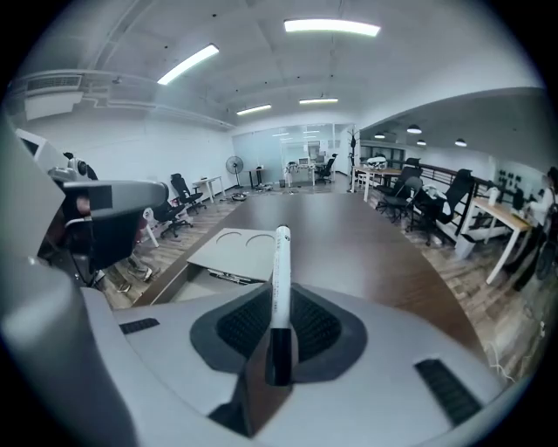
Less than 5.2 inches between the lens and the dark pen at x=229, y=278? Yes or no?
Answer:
No
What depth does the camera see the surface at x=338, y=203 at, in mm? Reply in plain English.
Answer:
The range from the camera to the surface at x=338, y=203 is 706 millimeters.
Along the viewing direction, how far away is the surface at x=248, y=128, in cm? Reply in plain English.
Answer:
The estimated depth of the surface at x=248, y=128 from the camera is 469.7 centimeters.
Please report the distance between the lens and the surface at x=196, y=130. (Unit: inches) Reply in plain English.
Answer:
The surface at x=196, y=130 lies at roughly 129.6 inches from the camera.
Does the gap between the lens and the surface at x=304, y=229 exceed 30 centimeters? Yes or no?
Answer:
Yes
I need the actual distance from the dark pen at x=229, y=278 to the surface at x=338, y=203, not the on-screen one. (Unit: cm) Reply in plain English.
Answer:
The Euclidean distance from the dark pen at x=229, y=278 to the surface at x=338, y=203 measures 65.6 centimeters.
